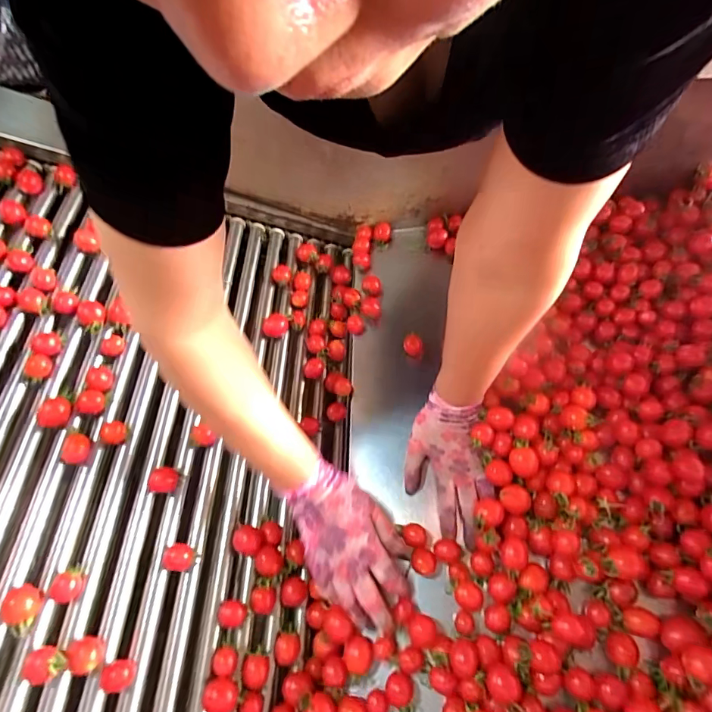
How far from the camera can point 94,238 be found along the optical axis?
570 mm

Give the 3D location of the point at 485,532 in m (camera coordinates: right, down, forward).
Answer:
(0.133, 0.181, 0.447)

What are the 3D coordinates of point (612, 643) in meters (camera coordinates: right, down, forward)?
(0.240, 0.270, 0.408)

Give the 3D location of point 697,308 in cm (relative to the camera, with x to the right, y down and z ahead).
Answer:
(40.9, -5.7, 52.1)

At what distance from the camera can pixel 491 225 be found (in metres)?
0.310

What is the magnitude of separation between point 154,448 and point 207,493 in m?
0.082

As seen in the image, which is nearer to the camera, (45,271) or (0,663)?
(0,663)

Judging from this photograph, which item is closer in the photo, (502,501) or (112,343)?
(502,501)

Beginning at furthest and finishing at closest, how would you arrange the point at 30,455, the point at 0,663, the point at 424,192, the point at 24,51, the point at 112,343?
1. the point at 24,51
2. the point at 424,192
3. the point at 112,343
4. the point at 30,455
5. the point at 0,663

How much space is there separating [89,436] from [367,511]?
1.031 ft

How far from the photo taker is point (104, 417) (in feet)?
1.632

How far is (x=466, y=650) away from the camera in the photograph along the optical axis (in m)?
0.405

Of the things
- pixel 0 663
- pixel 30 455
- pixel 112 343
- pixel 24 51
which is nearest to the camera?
pixel 0 663

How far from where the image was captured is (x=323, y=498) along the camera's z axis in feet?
1.467

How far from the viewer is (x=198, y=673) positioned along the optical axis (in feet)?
1.404

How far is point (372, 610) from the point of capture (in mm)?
436

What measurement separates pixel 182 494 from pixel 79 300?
0.899 ft

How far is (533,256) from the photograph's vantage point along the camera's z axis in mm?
305

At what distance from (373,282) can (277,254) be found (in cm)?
16.3

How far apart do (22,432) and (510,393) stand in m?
0.547

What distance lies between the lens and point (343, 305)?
0.652m

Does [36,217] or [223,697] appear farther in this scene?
[36,217]

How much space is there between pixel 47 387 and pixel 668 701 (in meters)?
0.686
